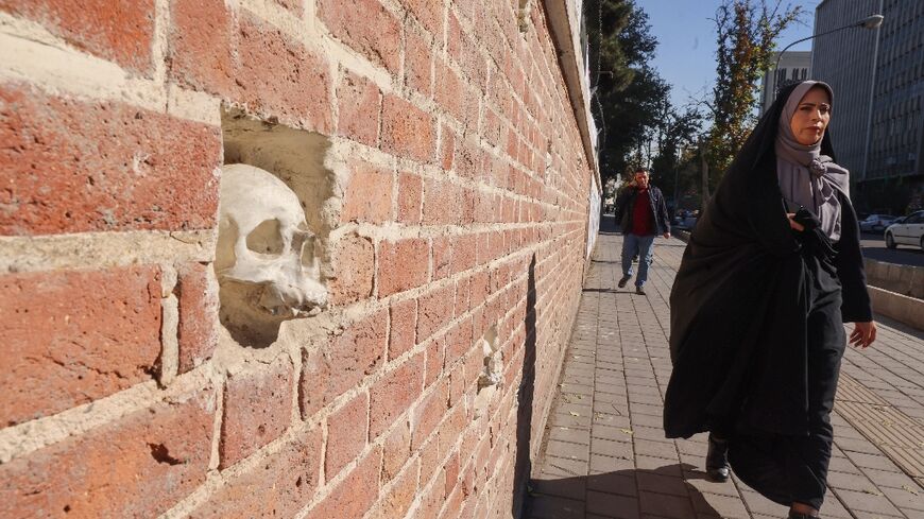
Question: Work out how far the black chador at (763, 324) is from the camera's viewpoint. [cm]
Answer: 289.5 cm

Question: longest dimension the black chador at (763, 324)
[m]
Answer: 1.503 m

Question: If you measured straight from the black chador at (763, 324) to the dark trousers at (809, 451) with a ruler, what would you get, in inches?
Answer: 18.5 in

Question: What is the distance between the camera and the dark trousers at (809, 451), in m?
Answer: 2.759 m

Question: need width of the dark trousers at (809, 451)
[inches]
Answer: 13.2 in

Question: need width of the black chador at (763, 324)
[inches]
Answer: 28.8 in

